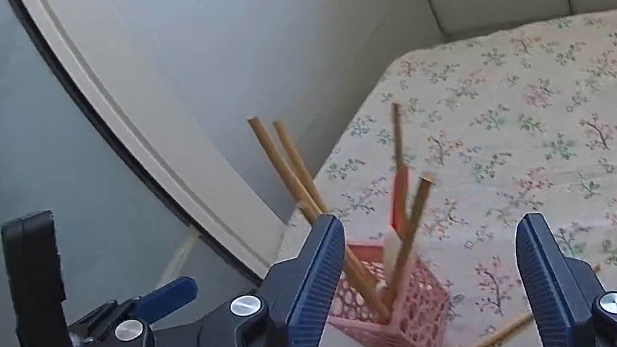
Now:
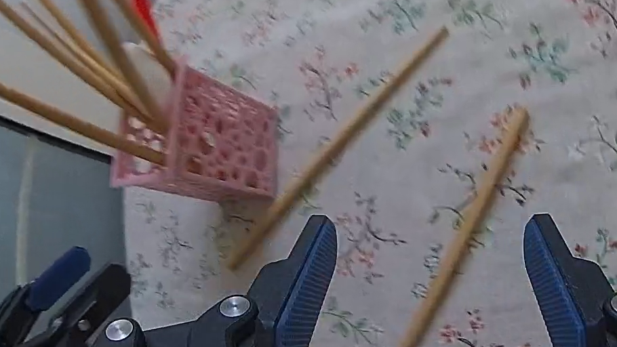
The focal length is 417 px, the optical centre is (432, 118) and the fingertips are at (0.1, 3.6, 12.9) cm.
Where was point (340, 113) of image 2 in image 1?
[507, 311]
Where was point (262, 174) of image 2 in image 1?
[433, 341]
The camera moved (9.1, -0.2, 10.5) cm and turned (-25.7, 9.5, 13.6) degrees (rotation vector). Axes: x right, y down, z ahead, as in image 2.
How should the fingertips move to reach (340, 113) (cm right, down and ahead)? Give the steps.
Same point in image 1: (507, 311)
Lens distortion: too large to triangulate
Depth ~ 28.8 cm
Right of the camera ~ -6.5 cm
Down from the camera ~ -0.3 cm
From the fingertips = (right, down, depth) - fingertips = (-6.5, -0.3, 28.8) - (0.1, 3.6, 12.9) = (-6.6, -3.9, 15.9) cm
Is that point where the fingertips would close? no
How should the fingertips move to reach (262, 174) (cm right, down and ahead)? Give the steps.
Same point in image 1: (433, 341)
Lens distortion: too large to triangulate
Depth ~ 27.9 cm
Right of the camera ~ -12.2 cm
Down from the camera ~ 4.0 cm
From the fingertips = (right, down, depth) - fingertips = (-12.2, 4.0, 27.9) - (0.1, 3.6, 12.9) = (-12.3, 0.4, 15.0) cm
Is that point where the fingertips would close? no
